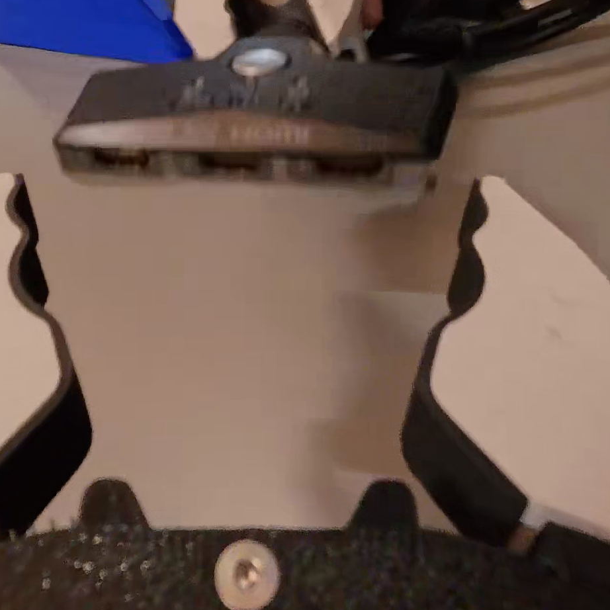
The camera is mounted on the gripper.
The distance from the camera to the surface at (487, 385) is 8 centimetres.
The surface at (262, 365) has a depth from the camera of 26 centimetres.
The estimated depth of the surface at (172, 605) from the camera is 5 centimetres.
Of the surface at (86, 53) and the surface at (124, 347), the camera is farther from the surface at (86, 53).
Judging by eye, the surface at (77, 260) is 32 centimetres from the camera.
From where the picture was taken, the surface at (126, 27) is about 32 centimetres away.
